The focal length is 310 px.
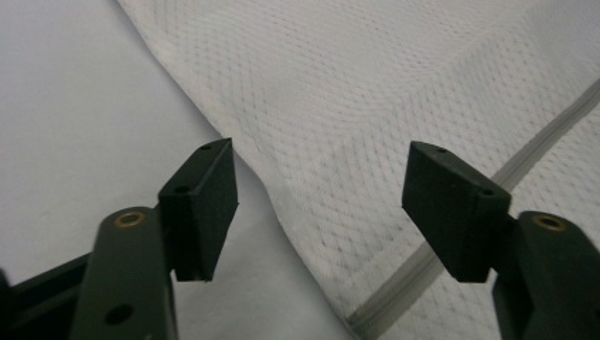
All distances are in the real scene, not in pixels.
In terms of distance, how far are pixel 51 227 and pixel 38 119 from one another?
0.198 feet

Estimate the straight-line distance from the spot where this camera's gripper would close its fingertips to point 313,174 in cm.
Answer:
4.0

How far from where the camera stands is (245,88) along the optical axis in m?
0.17

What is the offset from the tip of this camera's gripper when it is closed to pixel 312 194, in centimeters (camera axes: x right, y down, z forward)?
(-0.4, 1.0, 3.5)

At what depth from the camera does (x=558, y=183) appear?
0.542 feet

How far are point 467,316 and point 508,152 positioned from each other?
0.10 m

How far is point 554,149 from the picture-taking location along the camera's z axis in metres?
0.18

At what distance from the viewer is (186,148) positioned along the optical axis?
153 millimetres

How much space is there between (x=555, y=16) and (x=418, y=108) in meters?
0.17

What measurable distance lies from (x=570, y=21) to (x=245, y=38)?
25.1 centimetres

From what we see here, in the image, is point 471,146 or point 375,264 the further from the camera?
point 471,146

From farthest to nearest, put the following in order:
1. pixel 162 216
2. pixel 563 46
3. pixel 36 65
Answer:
pixel 563 46
pixel 36 65
pixel 162 216

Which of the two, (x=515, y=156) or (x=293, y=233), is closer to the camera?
(x=293, y=233)

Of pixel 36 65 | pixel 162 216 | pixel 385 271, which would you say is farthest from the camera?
pixel 36 65

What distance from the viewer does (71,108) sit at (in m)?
0.16

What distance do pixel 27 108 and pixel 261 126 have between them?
0.386 feet

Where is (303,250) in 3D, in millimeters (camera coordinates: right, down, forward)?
(1, 35, 134)

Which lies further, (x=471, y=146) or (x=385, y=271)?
(x=471, y=146)

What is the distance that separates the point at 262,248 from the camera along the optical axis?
13.3cm

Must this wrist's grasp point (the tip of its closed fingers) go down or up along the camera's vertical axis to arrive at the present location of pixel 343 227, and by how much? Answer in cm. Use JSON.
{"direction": "down", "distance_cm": 2.4}

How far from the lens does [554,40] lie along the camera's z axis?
0.22 metres

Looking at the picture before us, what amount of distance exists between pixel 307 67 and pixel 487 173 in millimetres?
118

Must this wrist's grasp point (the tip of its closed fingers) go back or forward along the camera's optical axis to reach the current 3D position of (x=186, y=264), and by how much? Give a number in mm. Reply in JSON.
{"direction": "back", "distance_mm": 34}

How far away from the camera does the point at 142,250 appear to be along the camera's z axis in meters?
0.06

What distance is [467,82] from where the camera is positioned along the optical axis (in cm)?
19.3

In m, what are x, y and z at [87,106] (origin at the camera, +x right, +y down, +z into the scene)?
(-0.111, -0.033, 0.158)

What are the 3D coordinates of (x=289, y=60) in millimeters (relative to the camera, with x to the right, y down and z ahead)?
(-7, -67, 188)
